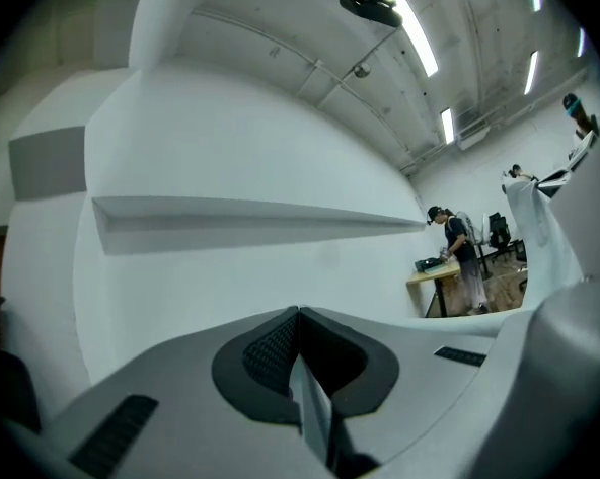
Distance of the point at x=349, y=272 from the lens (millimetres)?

1007

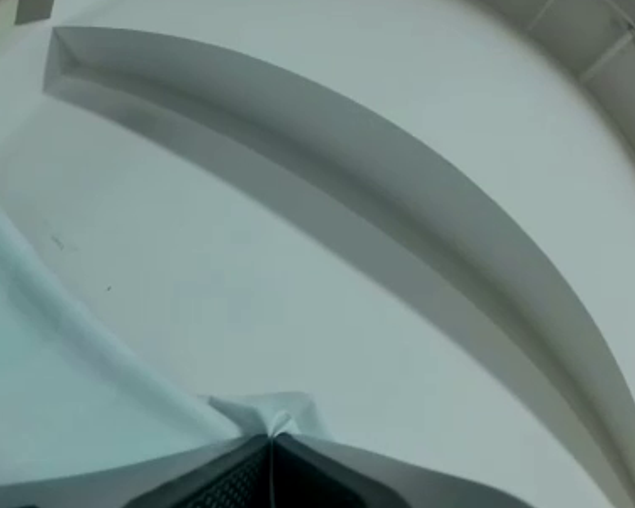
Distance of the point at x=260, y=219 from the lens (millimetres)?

439

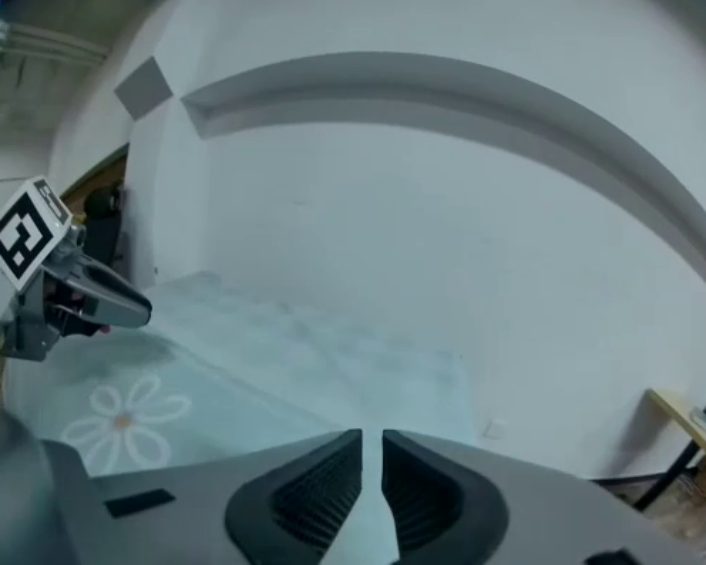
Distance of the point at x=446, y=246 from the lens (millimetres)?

616

